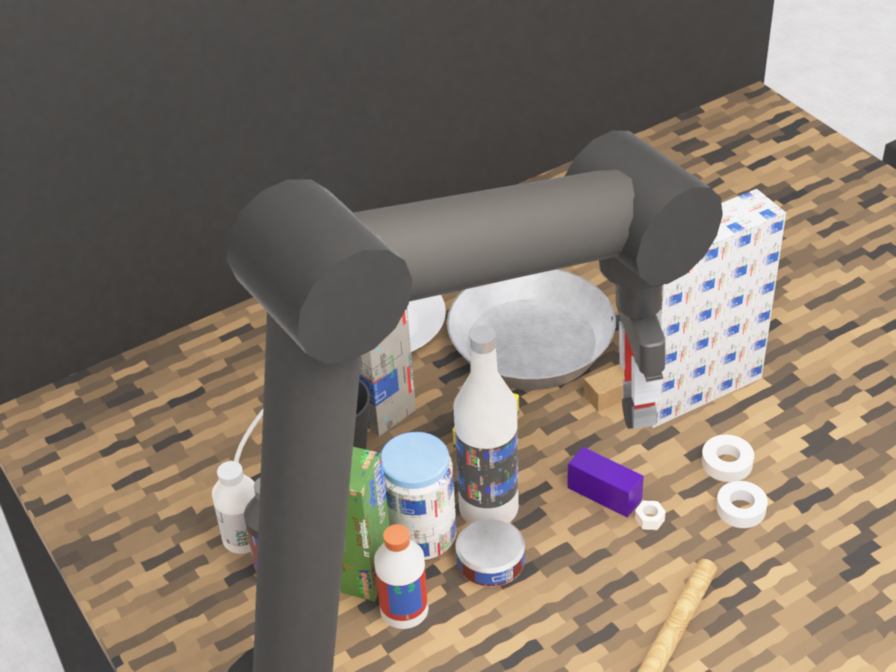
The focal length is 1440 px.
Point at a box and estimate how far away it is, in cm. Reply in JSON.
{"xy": [605, 387], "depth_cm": 195.5}
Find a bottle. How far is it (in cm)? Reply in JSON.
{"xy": [401, 579], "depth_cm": 165.4}
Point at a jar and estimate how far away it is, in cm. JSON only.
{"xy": [420, 490], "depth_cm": 170.4}
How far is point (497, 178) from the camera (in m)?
2.326
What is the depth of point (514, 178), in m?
2.348
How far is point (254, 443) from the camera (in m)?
1.953
